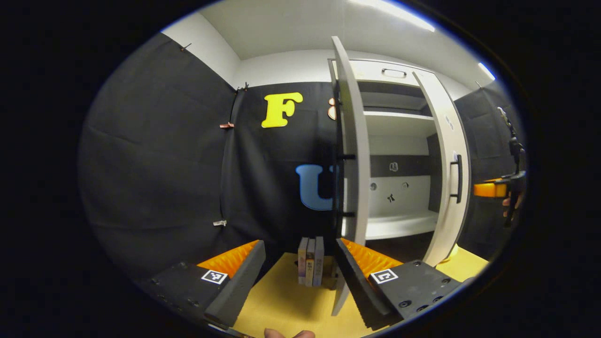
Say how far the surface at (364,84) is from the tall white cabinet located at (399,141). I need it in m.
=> About 0.383 m.
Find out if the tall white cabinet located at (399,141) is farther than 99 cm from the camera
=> No.
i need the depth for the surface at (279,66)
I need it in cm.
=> About 115.5 cm.
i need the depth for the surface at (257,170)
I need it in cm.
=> About 96.9 cm.
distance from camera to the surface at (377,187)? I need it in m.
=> About 0.660 m.
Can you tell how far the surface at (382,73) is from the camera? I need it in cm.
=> About 40.8 cm.
